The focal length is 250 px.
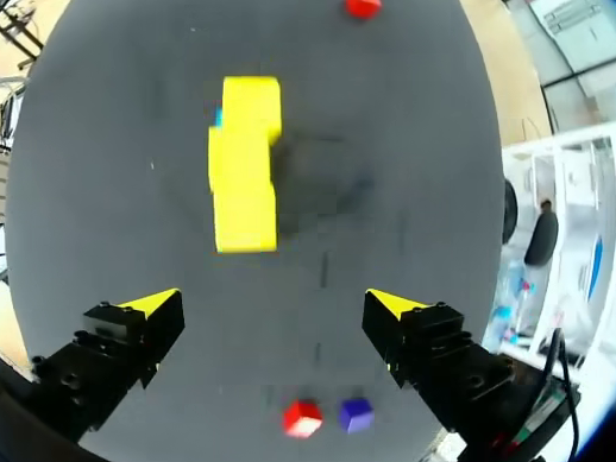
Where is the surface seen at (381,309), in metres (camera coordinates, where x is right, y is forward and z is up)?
(0.029, 0.094, -0.032)

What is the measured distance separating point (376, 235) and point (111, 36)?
0.363 meters

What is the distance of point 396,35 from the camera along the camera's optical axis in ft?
0.754

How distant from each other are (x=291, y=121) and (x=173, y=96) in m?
0.112

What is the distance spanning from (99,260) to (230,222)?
166 mm

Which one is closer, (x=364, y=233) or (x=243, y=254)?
(x=243, y=254)

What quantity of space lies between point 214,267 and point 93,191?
0.448ft

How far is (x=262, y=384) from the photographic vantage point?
223 mm

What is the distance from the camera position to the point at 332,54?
211mm

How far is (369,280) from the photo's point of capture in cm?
24.0

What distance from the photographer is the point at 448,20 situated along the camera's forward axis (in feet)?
0.835

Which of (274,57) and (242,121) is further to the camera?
(274,57)

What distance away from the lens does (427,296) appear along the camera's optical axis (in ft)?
0.865

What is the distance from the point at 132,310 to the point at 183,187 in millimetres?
144

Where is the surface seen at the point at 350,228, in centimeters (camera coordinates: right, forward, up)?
(3.9, 23.0, 0.2)

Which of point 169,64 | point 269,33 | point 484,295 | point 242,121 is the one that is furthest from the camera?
point 484,295

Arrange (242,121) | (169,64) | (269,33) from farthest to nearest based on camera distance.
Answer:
(269,33) > (169,64) > (242,121)

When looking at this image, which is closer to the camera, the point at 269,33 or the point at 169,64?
the point at 169,64

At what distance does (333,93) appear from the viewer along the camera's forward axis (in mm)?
215

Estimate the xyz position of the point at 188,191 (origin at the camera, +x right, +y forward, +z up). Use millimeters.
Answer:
(-99, 190, 31)

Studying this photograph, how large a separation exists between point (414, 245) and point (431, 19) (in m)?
0.339

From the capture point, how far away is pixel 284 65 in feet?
0.658

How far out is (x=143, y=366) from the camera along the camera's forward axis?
60 mm
